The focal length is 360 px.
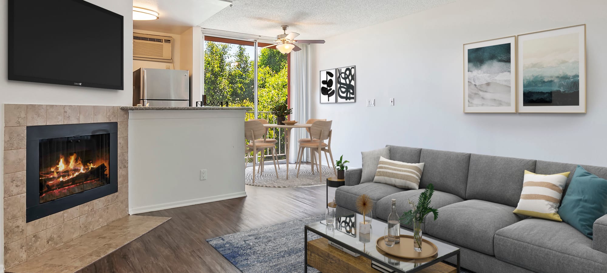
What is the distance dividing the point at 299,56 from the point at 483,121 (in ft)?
13.7

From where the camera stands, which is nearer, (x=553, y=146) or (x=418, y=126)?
(x=553, y=146)

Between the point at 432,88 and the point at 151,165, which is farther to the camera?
the point at 432,88

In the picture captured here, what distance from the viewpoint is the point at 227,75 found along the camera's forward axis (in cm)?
708

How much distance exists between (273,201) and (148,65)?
3577 millimetres

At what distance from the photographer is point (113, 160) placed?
3588mm

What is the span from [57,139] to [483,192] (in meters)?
3.50

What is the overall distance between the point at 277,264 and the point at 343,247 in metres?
0.62

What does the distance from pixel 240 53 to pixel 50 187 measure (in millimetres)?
4850

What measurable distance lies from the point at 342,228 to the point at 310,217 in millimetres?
1439

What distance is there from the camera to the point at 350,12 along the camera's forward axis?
5410mm

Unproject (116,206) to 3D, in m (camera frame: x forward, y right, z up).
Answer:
(3.62, -1.87, -0.70)

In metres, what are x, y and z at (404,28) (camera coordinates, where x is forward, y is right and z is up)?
(5.59, 1.56, 1.67)

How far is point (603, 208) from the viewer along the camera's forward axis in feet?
7.15

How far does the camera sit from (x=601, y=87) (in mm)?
3551

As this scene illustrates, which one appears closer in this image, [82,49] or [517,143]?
[82,49]

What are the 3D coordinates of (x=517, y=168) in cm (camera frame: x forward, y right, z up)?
(278, 165, -25)

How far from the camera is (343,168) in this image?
151 inches

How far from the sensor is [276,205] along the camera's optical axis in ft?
13.8

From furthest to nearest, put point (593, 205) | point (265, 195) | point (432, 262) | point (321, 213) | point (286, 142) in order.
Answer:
point (286, 142), point (265, 195), point (321, 213), point (593, 205), point (432, 262)

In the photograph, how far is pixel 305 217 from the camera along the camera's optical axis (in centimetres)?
367

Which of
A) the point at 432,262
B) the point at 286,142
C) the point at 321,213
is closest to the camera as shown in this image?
the point at 432,262

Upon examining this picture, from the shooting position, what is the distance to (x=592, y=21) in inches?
141
